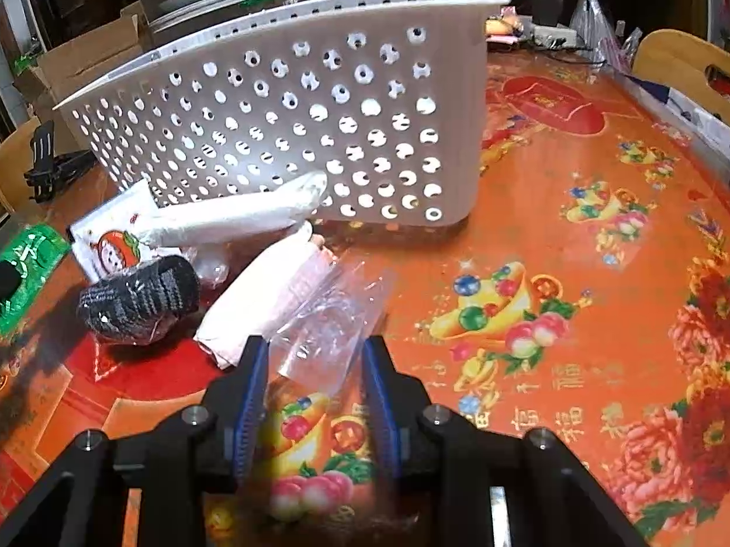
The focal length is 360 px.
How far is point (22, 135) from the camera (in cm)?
54.6
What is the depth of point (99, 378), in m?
0.172
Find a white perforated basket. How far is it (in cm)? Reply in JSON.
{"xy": [365, 86], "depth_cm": 13.3}
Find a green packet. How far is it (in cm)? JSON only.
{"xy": [37, 250], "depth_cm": 16.8}
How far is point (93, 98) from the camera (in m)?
0.183
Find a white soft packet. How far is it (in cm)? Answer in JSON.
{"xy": [293, 266], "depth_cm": 16.2}
